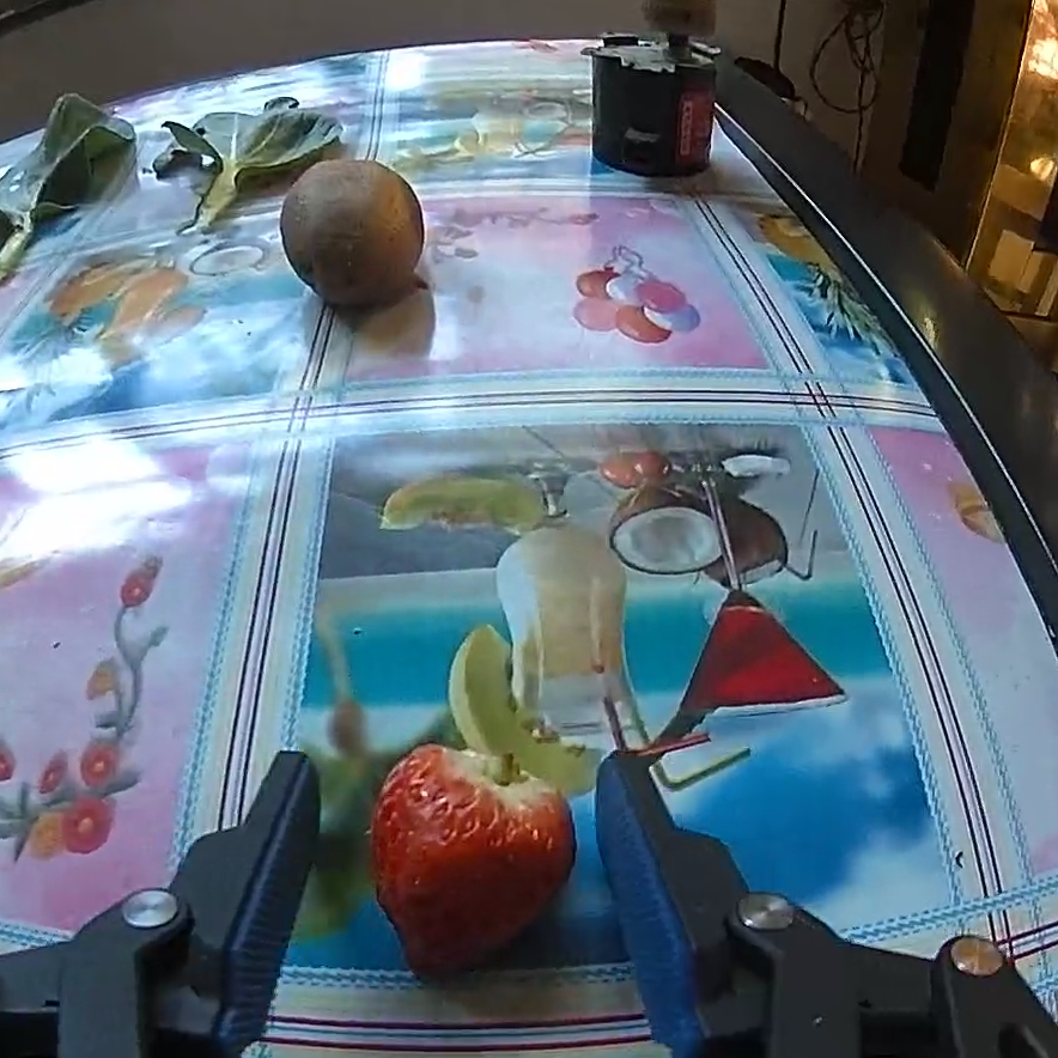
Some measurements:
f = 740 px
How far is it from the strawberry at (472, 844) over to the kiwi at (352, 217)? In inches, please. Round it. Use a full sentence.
The actual distance between the strawberry at (472, 844) and the kiwi at (352, 217) is close to 7 inches.
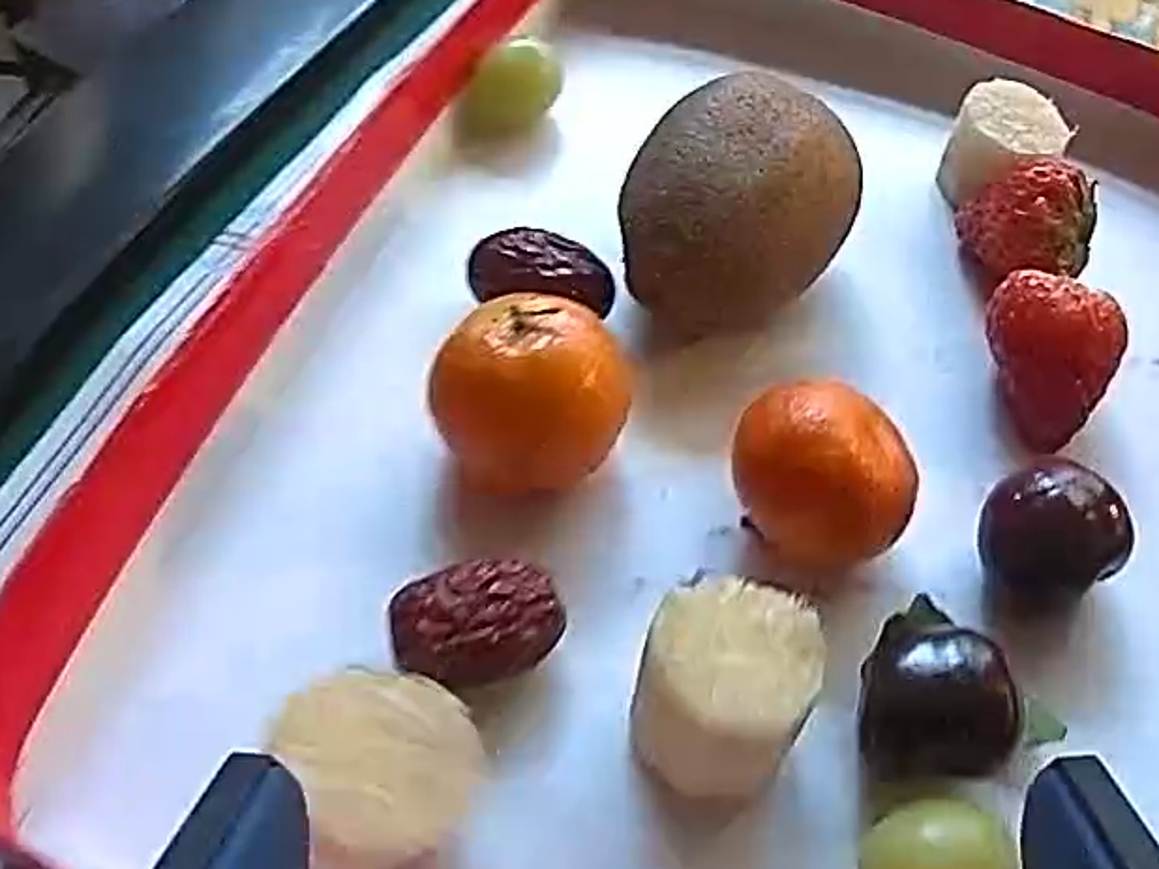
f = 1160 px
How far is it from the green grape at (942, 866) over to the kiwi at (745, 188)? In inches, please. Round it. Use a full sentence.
The actual distance between the green grape at (942, 866) and the kiwi at (745, 188) is close to 5 inches.
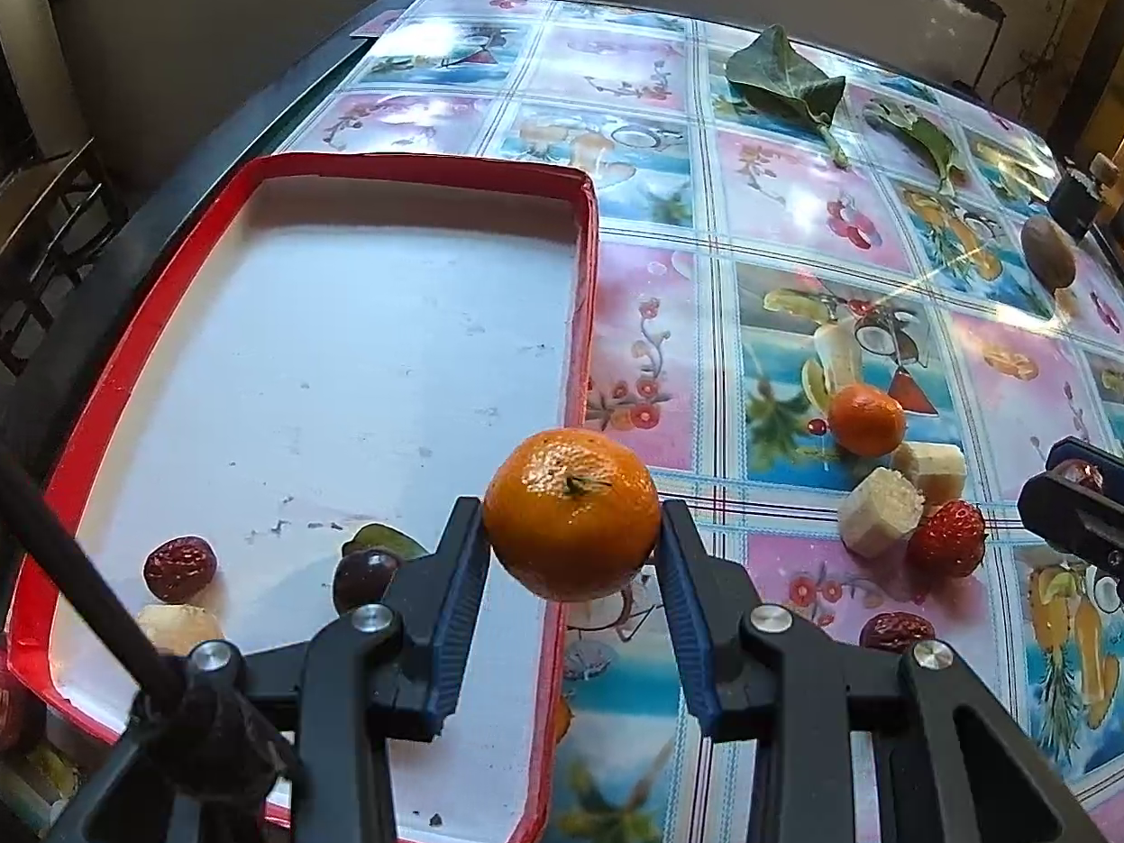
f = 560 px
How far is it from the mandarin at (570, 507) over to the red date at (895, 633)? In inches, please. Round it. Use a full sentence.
The actual distance between the mandarin at (570, 507) and the red date at (895, 633) is close to 6 inches.
